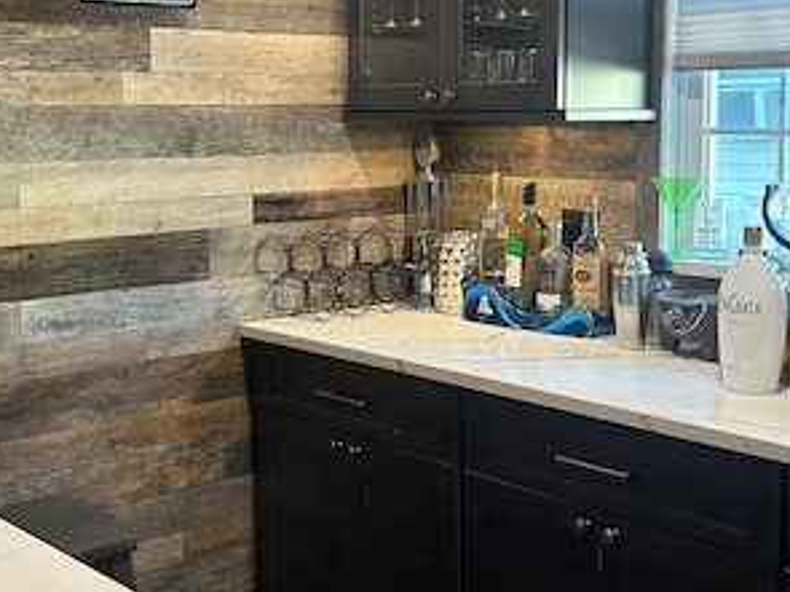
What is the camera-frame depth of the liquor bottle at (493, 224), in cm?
339.3
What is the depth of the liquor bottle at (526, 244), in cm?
323.0
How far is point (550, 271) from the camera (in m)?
3.127
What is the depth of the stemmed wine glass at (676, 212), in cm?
293.6
